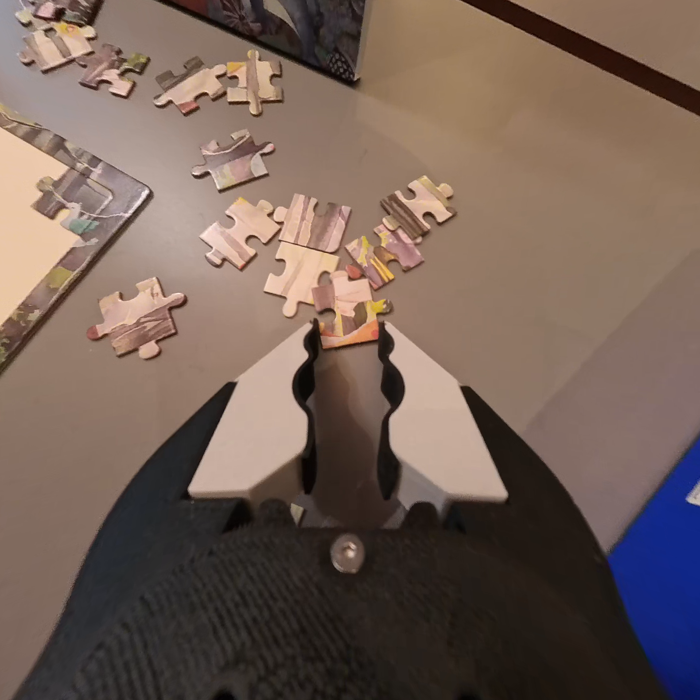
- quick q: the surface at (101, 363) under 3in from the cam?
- no
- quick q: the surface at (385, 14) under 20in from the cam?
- yes
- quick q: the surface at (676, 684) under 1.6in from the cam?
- no
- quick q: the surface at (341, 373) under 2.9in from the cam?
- no
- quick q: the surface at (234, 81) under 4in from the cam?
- no
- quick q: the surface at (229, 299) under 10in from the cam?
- yes
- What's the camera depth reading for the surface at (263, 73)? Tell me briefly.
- The surface at (263, 73) sits about 7.4in away.
